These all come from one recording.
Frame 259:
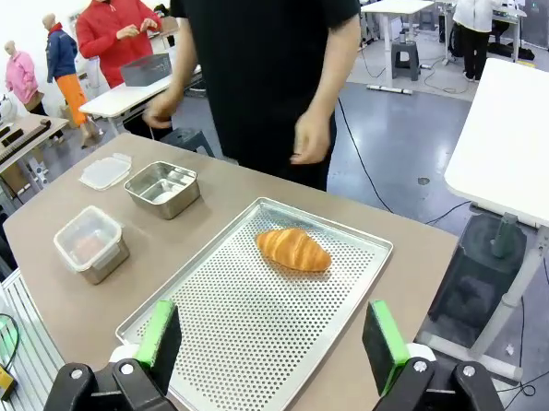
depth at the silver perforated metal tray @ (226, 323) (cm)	50
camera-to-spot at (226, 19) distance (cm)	68
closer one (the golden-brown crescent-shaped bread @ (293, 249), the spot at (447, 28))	golden-brown crescent-shaped bread @ (293, 249)
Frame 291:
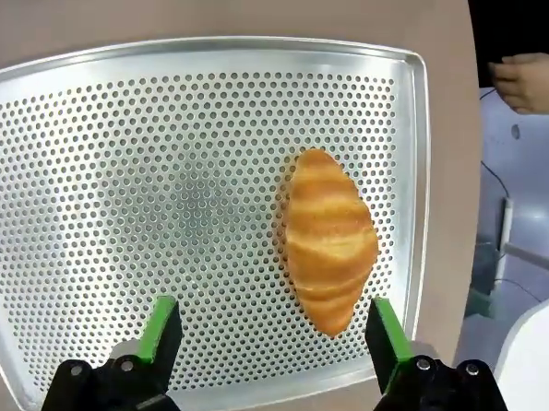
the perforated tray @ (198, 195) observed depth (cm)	24
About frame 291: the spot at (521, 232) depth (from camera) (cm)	158
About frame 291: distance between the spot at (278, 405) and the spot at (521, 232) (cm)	195
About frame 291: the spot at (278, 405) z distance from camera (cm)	28
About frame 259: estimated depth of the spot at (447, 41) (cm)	372
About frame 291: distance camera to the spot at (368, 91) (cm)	25
